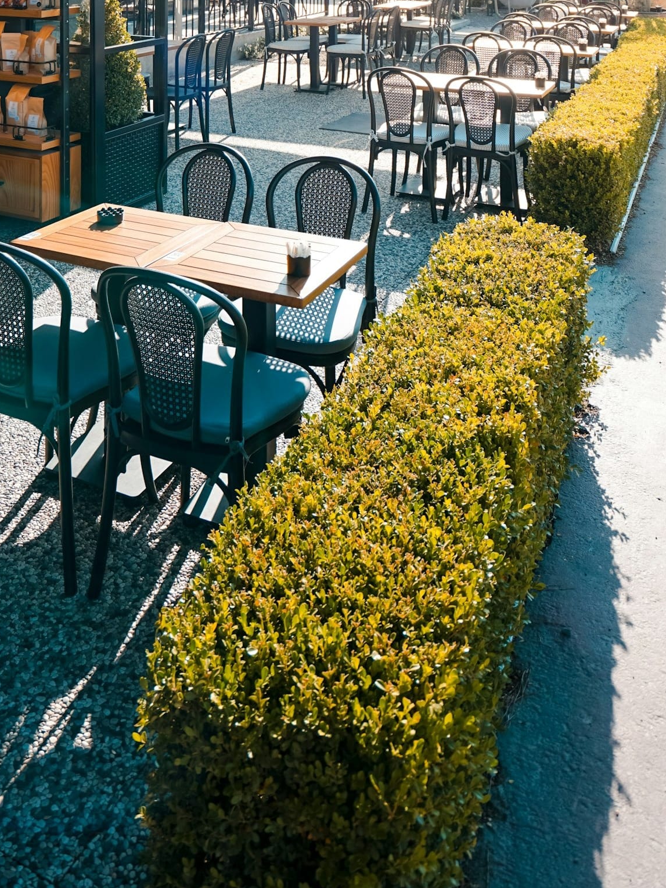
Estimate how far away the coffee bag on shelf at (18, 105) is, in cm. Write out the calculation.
Edges: (19, 84), (14, 125)
Actual size ≈ 29.8 cm
Size in the image = √((19 − 14)² + (125 − 84)²) = 41 px
Focal length ≈ 1070 px
Depth = focal length × actual size ÷ size in the image = 1070 × 29.8 ÷ 41 = 777.7 cm
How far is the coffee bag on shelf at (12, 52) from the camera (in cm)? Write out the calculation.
Edges: (14, 32), (14, 72)
Actual size ≈ 28.2 cm
Size in the image = 72 − 32 = 40 px
Depth = focal length × actual size ÷ size in the image = 1070 × 28.2 ÷ 40 = 754.4 cm
